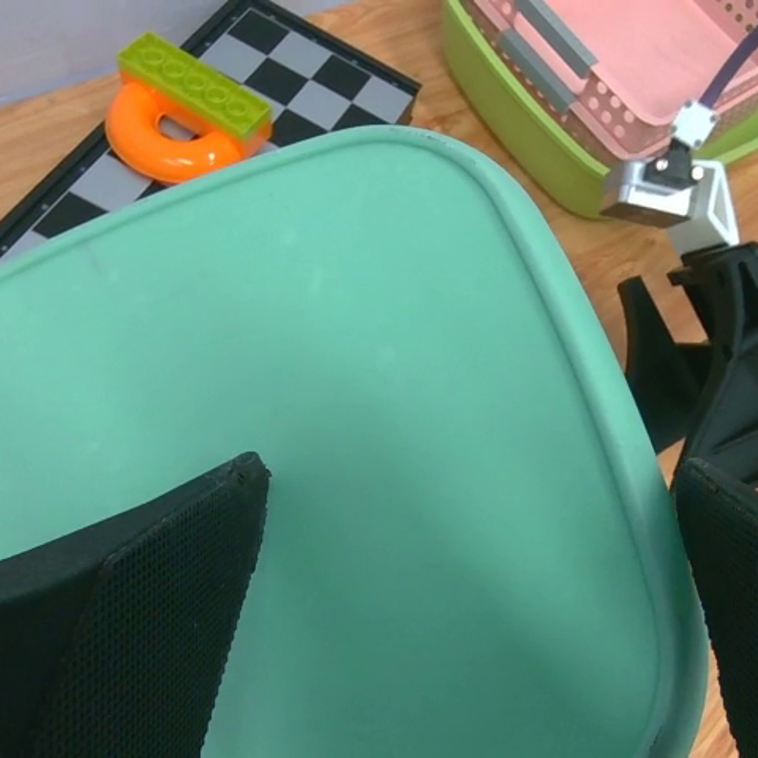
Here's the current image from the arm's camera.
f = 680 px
* **the flat closed face upward at x=266, y=316 side-to-side offset from the fingertips:** 46 millimeters left
* **fingertip advance needed to reach the flat closed face upward at x=266, y=316:** 28 millimeters
